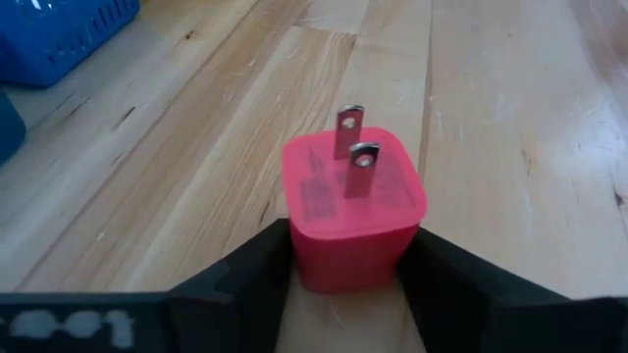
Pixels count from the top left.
From the viewpoint of this photo, the plug is 8 cm away.
The estimated depth of the small blue basket at <53, 29> from the camera is 15 cm.
The width of the plug is 3 cm.
In the real scene, the small blue basket at <53, 29> and the plug at <356, 200> are separated by 18 cm, point to point.
